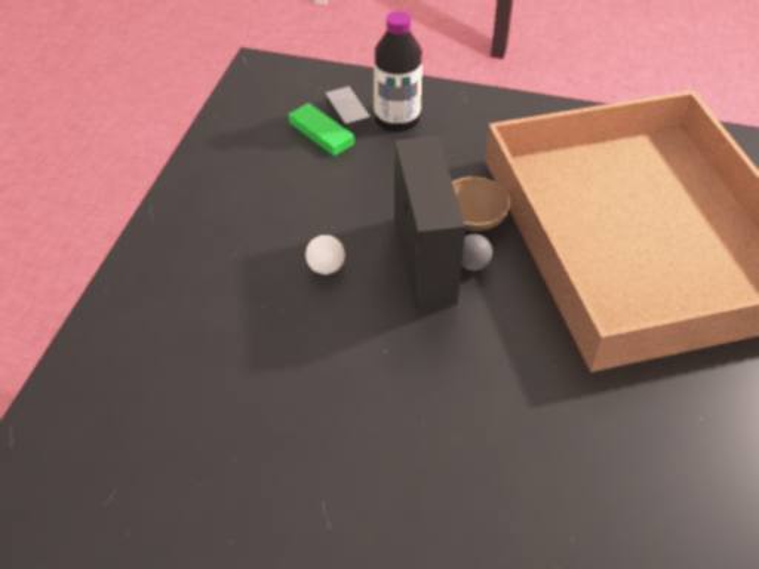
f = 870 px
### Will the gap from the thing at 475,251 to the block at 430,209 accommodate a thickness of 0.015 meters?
No.

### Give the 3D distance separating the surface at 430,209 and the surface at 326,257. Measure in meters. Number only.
0.139

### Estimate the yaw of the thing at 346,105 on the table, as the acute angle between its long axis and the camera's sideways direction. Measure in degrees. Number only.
66

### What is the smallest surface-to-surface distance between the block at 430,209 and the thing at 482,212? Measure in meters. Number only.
0.006

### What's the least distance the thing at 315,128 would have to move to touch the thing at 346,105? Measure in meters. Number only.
0.007

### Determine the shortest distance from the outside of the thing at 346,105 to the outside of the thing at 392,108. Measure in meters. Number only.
0.010

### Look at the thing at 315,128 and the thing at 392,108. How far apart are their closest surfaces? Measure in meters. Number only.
0.048

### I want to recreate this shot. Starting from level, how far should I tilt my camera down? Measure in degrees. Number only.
49

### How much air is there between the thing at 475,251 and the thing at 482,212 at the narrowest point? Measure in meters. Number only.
0.016

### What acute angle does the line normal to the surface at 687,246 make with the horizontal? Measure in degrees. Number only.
90

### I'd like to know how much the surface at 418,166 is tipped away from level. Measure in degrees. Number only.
0

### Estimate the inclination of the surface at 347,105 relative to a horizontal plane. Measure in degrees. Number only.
0

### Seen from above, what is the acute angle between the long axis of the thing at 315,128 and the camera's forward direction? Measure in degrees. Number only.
42

